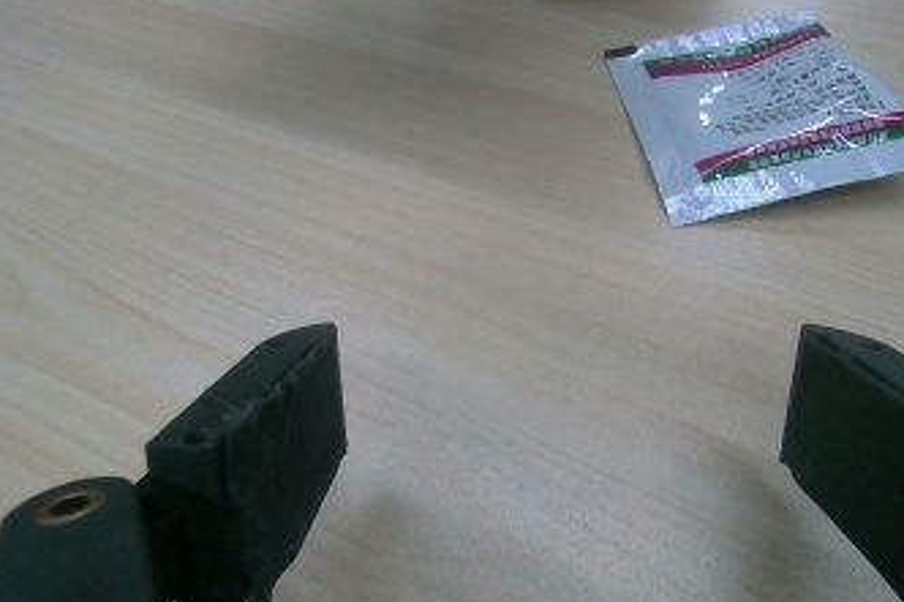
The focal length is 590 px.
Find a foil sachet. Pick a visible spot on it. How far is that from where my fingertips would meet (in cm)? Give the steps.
Where the fingertips would meet: at (557, 347), depth ≈ 11.2 cm
Foil sachet: at (771, 115), depth ≈ 15.9 cm
Forward = object depth − fingertip depth = 15.9 − 11.2 = 4.7 cm
Right of the fingertips ≈ 6.2 cm
Down from the fingertips ≈ -6.0 cm
Straight-line distance = √(forward² + right² + down²) = √(4.7² + 6.2² + (-6.0)²) = 9.8 cm
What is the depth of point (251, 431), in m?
0.065
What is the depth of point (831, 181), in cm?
14.5
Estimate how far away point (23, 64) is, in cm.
20.6
